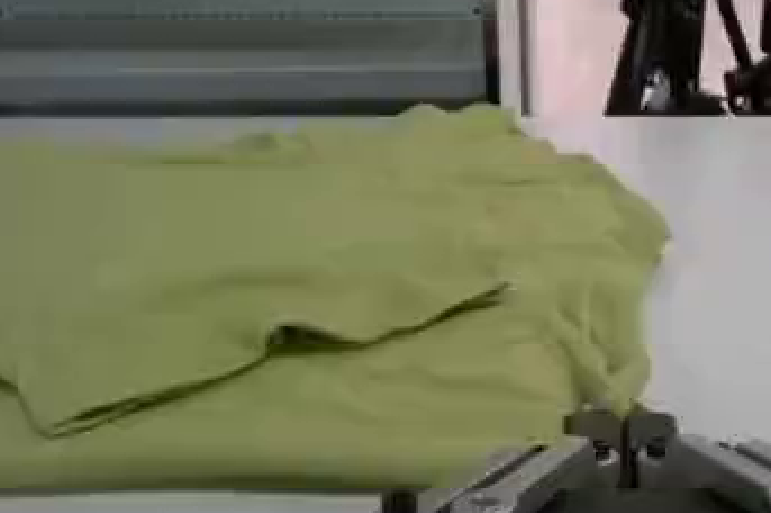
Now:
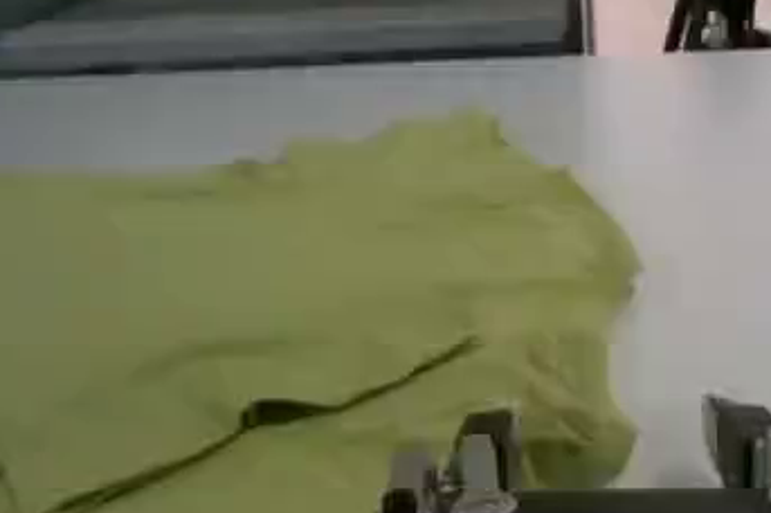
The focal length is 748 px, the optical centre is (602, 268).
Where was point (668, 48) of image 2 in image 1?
[610, 109]
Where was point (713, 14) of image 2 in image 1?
[657, 73]
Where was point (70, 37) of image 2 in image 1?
out of view
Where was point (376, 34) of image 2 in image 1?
[266, 82]
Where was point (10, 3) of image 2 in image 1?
out of view
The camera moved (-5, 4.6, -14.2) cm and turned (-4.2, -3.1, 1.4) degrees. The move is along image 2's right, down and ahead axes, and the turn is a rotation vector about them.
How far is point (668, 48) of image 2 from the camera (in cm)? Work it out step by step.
Same point in image 1: (610, 109)
Lens distortion: small
With the camera's turn undone = (610, 109) rotated by (4.2, 3.1, -1.4) degrees = (646, 50)
Parallax in x = 646 − 668 = -22 px
Pixels from centre = 646 − 602 = 44 px
Depth = (focal length × move right − pixels from centre × move ahead) ÷ parallax = (748 × (-5) − 44 × (-14.2)) ÷ (-22) = (-3740 − (-624.8)) ÷ (-22) = -3115.2 ÷ (-22) = 141.6 cm
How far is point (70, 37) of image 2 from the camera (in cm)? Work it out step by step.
Same point in image 1: out of view, so can't triangulate
Estimated depth ≈ 112.3 cm
